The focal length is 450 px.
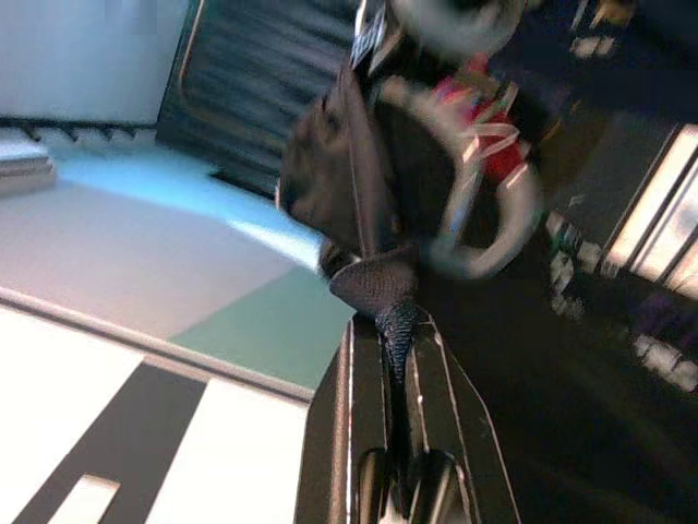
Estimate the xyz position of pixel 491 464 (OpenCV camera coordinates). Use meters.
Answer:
(0.021, 0.031, 0.067)

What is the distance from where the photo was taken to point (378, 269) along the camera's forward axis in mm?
101

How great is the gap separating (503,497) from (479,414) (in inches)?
0.54

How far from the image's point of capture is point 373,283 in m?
0.098

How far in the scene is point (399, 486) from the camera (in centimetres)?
7.2

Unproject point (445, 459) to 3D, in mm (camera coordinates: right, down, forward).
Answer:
(14, 30, 67)

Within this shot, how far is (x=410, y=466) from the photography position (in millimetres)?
70

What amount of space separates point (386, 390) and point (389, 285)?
0.087ft

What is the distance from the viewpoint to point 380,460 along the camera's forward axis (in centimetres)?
6.7

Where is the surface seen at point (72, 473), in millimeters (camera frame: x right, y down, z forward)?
(-567, 438, 914)

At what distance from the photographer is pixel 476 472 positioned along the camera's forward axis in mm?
66

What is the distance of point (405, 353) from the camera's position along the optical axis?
0.083 m

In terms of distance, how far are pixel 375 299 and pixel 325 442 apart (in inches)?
1.34

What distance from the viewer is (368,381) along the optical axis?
7.7cm

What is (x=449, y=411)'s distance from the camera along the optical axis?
73mm

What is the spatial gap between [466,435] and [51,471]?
1.114 metres
